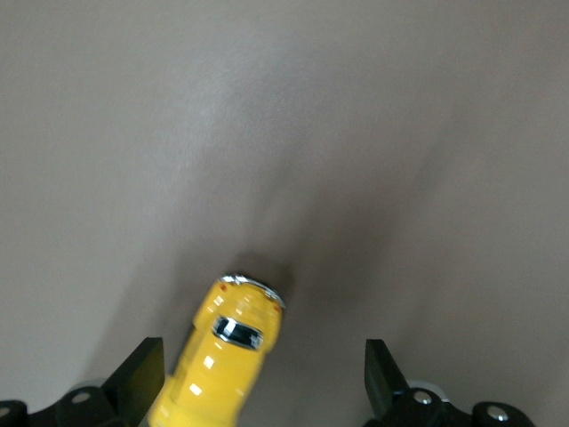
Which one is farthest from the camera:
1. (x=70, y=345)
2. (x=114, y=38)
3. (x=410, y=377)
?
(x=410, y=377)

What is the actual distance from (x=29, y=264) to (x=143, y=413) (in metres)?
0.11

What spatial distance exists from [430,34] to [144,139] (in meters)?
0.17

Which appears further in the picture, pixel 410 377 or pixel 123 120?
pixel 410 377

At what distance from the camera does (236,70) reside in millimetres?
181

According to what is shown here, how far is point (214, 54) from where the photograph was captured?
179 mm

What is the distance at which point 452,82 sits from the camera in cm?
19.2

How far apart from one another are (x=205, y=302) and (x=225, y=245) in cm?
3.3

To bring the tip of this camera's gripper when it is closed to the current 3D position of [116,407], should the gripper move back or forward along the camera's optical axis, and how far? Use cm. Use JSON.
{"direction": "back", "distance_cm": 5.2}

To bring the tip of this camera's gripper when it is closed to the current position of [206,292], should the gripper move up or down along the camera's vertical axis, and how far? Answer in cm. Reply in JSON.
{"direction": "up", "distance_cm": 1.9}

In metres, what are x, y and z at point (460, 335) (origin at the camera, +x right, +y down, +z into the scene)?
(0.110, 0.076, 0.218)

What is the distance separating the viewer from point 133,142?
18.2 centimetres

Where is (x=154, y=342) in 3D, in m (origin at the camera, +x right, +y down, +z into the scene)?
(-0.055, 0.052, 0.142)

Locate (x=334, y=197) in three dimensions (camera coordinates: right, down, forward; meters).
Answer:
(0.027, -0.012, 0.197)

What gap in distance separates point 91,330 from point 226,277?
85 millimetres

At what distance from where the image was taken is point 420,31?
0.19 meters

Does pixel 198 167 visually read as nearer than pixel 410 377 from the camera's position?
Yes

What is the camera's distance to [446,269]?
0.21 m

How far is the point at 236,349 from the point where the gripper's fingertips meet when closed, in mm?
15

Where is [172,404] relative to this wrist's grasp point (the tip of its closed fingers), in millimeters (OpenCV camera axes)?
(-47, 31, 7)

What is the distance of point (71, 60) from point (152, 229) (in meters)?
0.09

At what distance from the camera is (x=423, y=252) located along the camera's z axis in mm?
207

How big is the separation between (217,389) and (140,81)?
0.527 feet

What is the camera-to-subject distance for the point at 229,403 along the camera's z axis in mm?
171

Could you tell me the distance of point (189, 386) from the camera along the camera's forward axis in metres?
0.17

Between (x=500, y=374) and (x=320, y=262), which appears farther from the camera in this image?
(x=500, y=374)

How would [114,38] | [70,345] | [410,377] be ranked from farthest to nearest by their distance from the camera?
[410,377] > [70,345] > [114,38]
